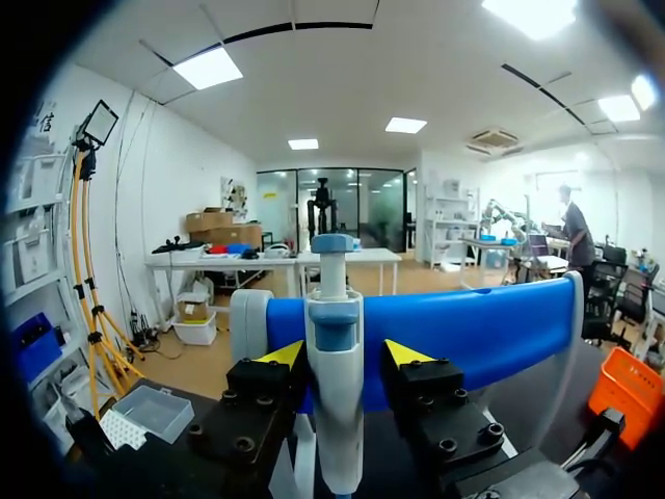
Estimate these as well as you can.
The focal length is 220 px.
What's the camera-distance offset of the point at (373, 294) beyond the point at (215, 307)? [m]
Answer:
approximately 1.01 m
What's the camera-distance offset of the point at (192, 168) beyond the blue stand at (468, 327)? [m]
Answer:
approximately 2.40 m
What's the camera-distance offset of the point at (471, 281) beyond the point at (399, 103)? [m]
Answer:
approximately 0.94 m
